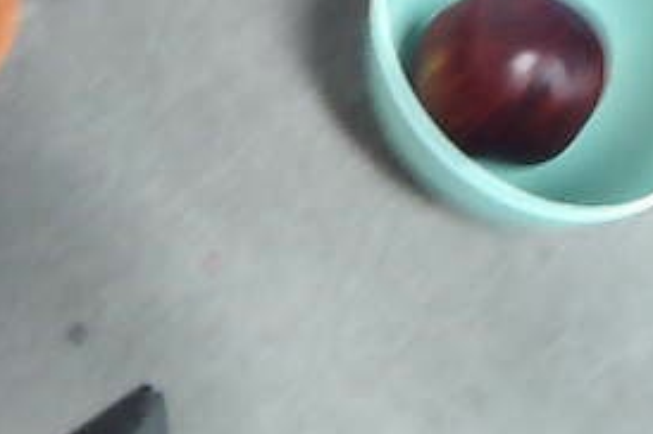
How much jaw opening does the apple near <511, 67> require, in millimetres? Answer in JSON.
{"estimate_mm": 59}
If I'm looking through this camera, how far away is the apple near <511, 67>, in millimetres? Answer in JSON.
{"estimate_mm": 333}
